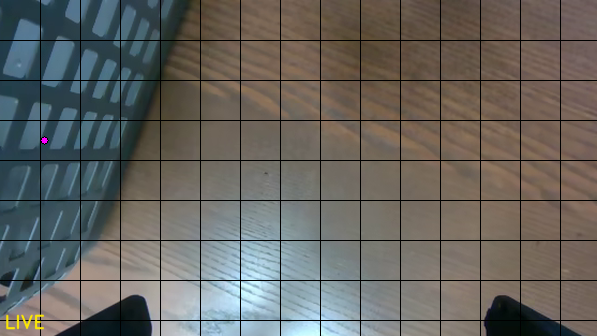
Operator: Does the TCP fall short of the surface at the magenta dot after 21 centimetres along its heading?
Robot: No.
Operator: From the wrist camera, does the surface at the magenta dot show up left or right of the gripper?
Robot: Left.
